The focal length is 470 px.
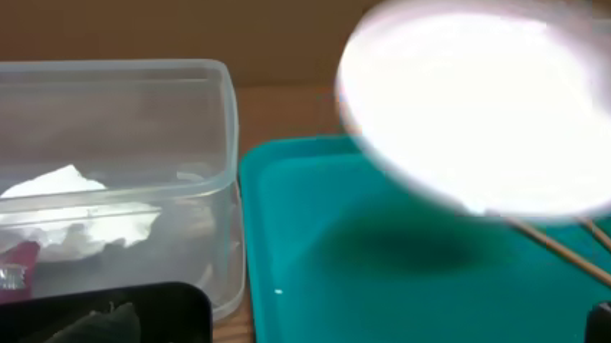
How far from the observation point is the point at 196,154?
424 mm

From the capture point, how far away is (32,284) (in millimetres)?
258

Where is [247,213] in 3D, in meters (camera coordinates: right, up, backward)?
(-0.044, -0.033, -0.382)

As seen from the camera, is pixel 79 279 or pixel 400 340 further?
pixel 400 340

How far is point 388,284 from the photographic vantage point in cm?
32.6

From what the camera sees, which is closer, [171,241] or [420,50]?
[171,241]

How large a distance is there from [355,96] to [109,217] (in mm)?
138

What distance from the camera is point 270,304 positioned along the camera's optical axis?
307 mm

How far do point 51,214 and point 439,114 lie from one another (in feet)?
0.66

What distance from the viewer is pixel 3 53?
1.800 feet

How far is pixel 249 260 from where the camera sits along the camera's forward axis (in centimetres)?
33.1

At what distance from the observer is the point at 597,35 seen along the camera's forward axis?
10.90 inches

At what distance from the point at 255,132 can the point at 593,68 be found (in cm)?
33.3

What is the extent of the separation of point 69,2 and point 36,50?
6.9 centimetres

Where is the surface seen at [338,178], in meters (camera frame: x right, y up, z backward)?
(0.032, -0.007, -0.432)

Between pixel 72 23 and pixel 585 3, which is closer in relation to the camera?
pixel 72 23

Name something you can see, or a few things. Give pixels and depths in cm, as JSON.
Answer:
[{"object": "teal tray", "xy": [449, 325], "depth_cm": 29.5}, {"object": "white round plate", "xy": [506, 96], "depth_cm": 26.9}]

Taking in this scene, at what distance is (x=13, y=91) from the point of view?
37.1cm
